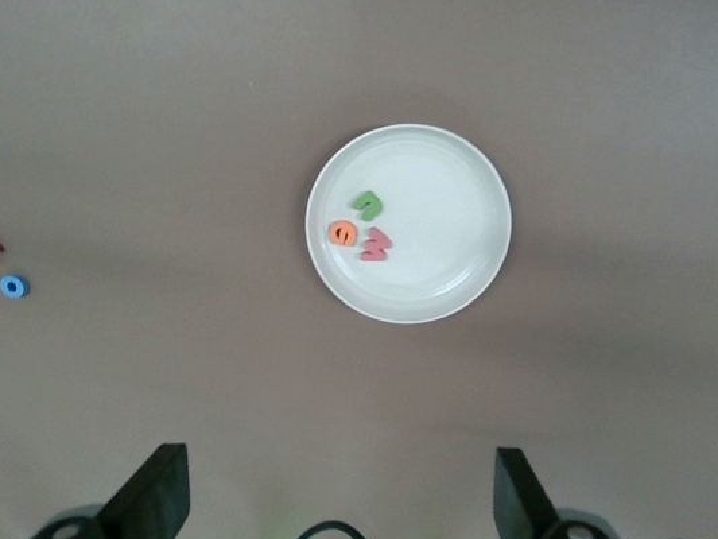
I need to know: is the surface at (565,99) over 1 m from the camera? Nope
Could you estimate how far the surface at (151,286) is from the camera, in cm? 56.9
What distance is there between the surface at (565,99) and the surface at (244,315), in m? 0.392
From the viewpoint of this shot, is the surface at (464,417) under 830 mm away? Yep
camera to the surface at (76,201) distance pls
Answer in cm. 54.6
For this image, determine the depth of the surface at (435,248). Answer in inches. 20.8
